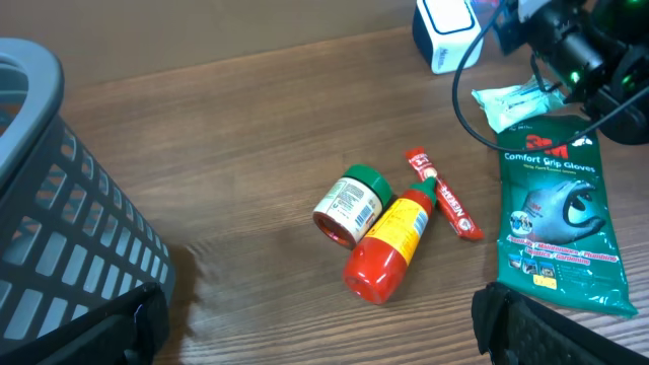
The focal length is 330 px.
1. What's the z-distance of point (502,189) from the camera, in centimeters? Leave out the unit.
43.3
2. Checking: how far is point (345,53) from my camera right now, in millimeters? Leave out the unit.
617
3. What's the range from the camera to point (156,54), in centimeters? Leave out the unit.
59.7
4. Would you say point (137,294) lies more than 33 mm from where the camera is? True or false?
True
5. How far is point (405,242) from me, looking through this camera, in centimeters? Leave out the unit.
35.9
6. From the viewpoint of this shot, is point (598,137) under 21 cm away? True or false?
False
